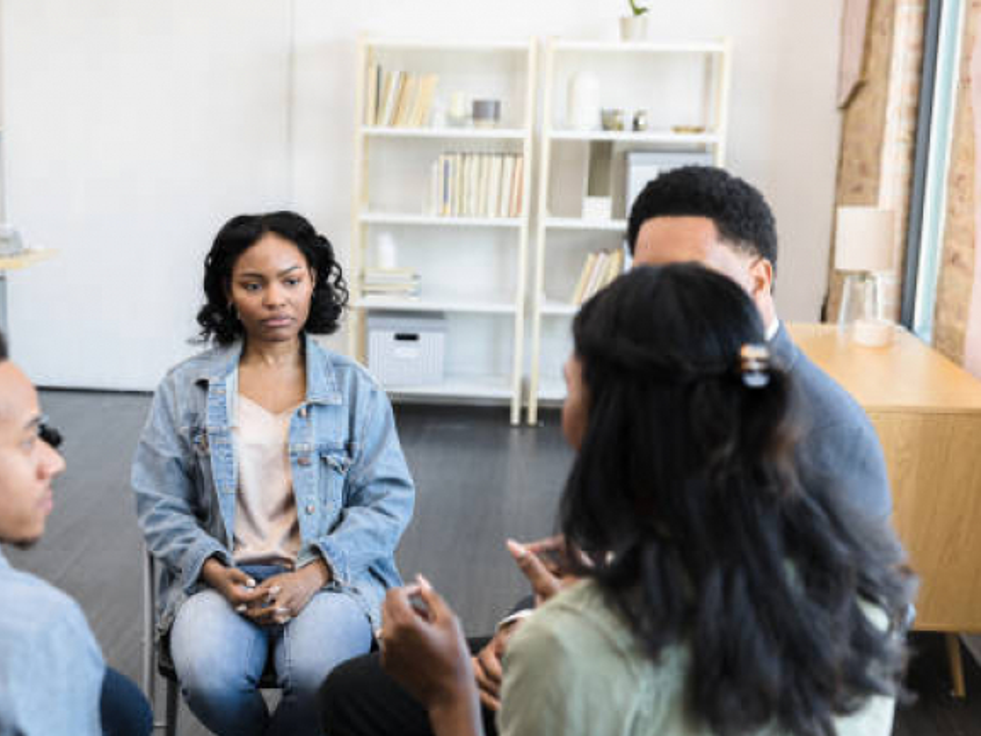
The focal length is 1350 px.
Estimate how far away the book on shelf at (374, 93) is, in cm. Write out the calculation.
Edges: (375, 62), (373, 126)
Physical size ≈ 28.6 cm
Size in the image = sqrt((375 - 373)^2 + (126 - 62)^2) = 64 px
Distance = focal length * physical size / size in the image = 1350 * 28.6 / 64 = 603.3 cm
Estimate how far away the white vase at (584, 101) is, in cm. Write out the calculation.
Edges: (584, 72), (584, 130)
Physical size ≈ 25.7 cm
Size in the image = 130 - 72 = 58 px
Distance = focal length * physical size / size in the image = 1350 * 25.7 / 58 = 598.2 cm
